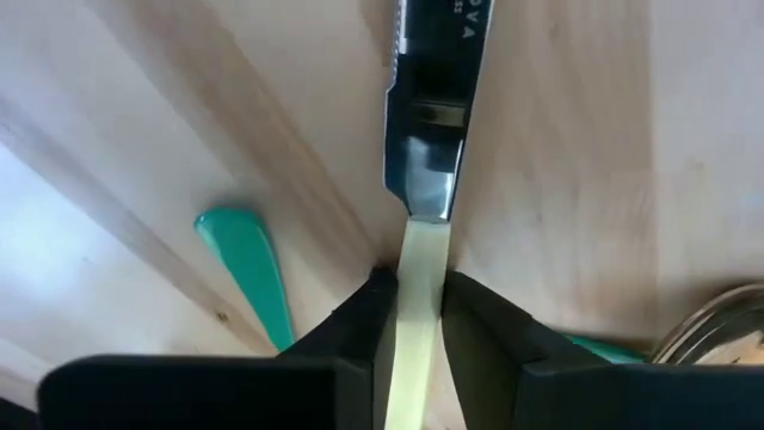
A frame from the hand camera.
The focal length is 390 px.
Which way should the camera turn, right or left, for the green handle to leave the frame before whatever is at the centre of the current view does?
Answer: right
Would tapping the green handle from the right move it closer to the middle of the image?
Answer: no
